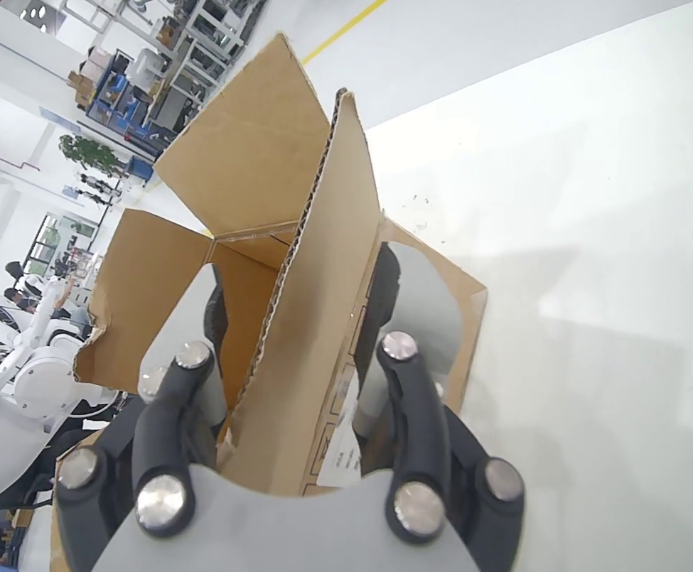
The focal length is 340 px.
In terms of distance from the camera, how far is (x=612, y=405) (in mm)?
249

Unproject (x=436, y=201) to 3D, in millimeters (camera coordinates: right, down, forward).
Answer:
(103, -100, 413)

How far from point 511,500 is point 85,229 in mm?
7440

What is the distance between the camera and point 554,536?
0.245 metres

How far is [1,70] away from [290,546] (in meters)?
6.772

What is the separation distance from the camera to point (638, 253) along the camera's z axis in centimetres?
26.4

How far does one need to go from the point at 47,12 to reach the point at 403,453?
7713mm

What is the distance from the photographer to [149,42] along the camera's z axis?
430.8 centimetres

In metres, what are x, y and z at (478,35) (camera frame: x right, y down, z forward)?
(0.535, -1.011, 1.362)

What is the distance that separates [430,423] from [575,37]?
1450 millimetres

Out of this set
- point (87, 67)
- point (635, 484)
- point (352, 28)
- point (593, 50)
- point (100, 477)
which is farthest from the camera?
point (87, 67)

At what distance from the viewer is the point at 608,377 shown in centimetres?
25.6

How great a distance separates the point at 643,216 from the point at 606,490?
0.640 feet

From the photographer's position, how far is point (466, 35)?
4.633ft

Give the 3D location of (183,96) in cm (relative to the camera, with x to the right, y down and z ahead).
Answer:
(-248.3, -288.5, 471.9)

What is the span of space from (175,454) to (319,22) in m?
3.422

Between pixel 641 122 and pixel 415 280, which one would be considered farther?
pixel 641 122

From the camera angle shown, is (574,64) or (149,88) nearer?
(574,64)

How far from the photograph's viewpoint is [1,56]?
372.9 cm

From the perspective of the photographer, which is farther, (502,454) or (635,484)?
(502,454)

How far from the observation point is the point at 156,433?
6.4 cm

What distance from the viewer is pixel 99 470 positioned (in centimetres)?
6.1

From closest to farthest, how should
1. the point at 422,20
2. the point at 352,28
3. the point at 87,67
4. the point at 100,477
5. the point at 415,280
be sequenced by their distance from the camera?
the point at 100,477
the point at 415,280
the point at 422,20
the point at 352,28
the point at 87,67
